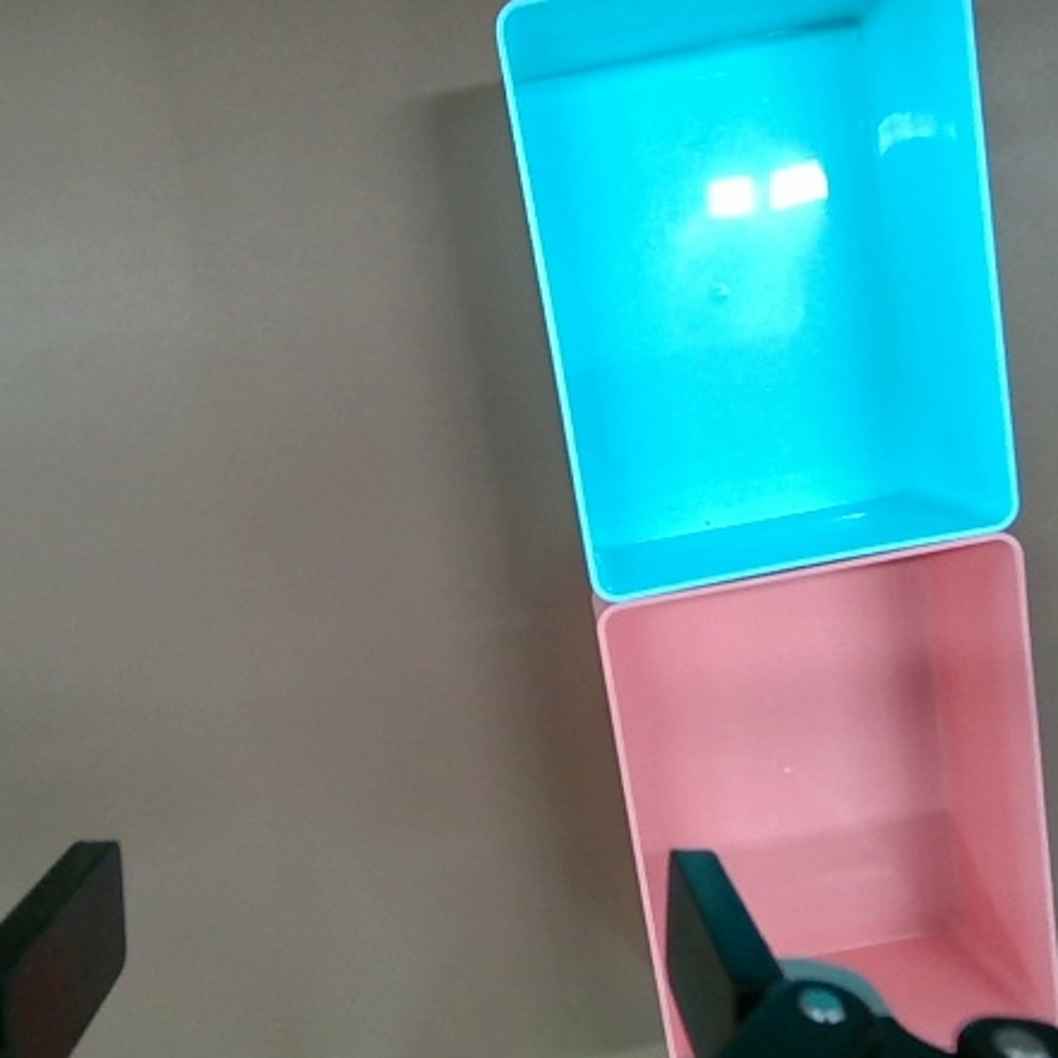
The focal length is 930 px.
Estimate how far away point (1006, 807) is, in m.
0.575
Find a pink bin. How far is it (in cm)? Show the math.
Pixel: (828, 725)
Opposite edges: (633, 845), (1041, 780)
Size in the image = √((1041 - 633)² + (845 - 780)²) = 413 px
Actual size ≈ 25.7 cm
Depth = focal length · actual size / size in the image = 930 · 25.7 / 413 = 57.9 cm
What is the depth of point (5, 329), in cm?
59.1
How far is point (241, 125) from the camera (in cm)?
57.2
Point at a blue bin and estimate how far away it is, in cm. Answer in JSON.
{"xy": [749, 130], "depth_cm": 57.7}
